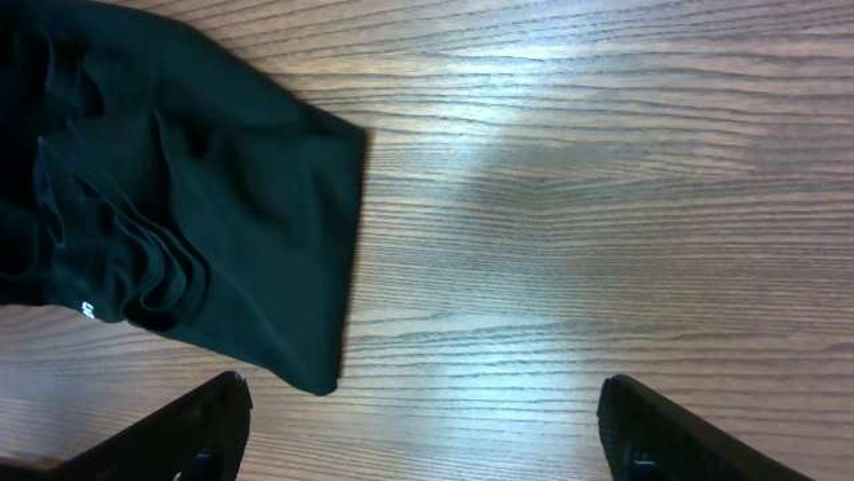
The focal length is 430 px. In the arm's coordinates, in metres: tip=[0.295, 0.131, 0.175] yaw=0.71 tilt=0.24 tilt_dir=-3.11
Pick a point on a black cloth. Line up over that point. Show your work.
Black cloth: pixel (182, 175)
Going straight down, the gripper lands at: (481, 214)
Offset right in the image ≈ -0.201 m
Offset up in the image ≈ 0.020 m
Image right, in the arm's axes = (cos(yaw), sin(yaw)) = (cos(0.71), sin(0.71)) = (0.758, 0.652)
Image up, in the arm's axes = (-sin(yaw), cos(yaw)) = (-0.652, 0.758)
Move = offset right × image right + offset up × image up = -0.201 × (0.758, 0.652) + 0.020 × (-0.652, 0.758) = (-0.165, -0.116) m
New position = tip + move = (0.295, 0.131) + (-0.165, -0.116) = (0.130, 0.015) m
Length of the move = √((-0.165)² + (-0.116)²) = 0.202 m
Lined up to begin with (within 0.02 m)? 0.202 ≥ 0.02, so no
